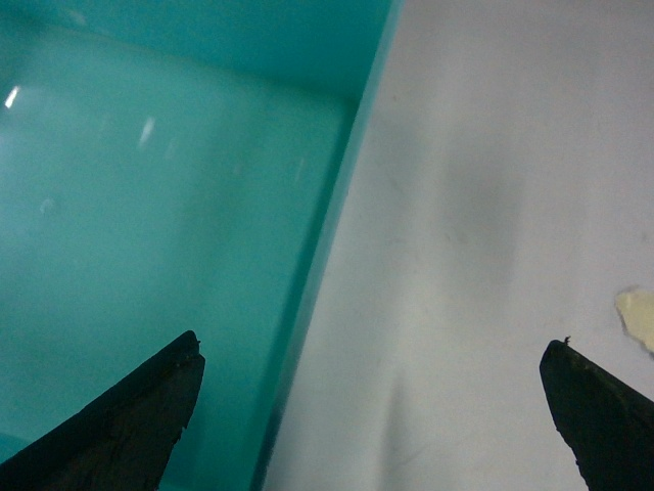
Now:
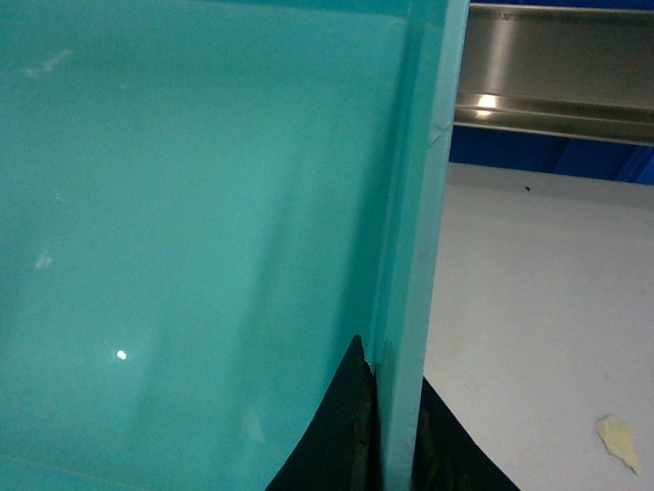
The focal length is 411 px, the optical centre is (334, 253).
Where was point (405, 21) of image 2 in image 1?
out of view
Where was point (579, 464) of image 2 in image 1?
[584, 346]
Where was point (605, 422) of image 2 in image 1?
[629, 296]
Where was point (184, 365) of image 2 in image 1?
out of view
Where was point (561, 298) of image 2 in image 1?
[603, 127]
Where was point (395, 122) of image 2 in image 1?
out of view
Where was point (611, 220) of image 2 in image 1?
out of view
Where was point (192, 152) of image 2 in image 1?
out of view
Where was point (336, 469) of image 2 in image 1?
on the gripper
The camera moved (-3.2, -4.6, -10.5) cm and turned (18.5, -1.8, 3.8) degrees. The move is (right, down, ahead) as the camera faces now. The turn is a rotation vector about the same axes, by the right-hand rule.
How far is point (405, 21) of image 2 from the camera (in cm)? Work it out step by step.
Match in image 1: out of view, so can't triangulate
Estimated depth ≈ 19.1 cm
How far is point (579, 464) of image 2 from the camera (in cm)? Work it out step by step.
Match in image 1: (584, 346)
Lens distortion: small
With the camera's turn undone = (584, 346) rotated by (-18.5, 1.8, -3.8) degrees = (649, 485)
Parallax in x = 649 - 579 = 70 px
Pixels from centre = 649 - 334 = 315 px
Depth = (focal length · move right - pixels from centre · move ahead) / parallax = (411 · (-3.2) - 315 · (-10.5)) / 70 = (-1315.2 - (-3307.5)) / 70 = 1992.3 / 70 = 28.5 cm
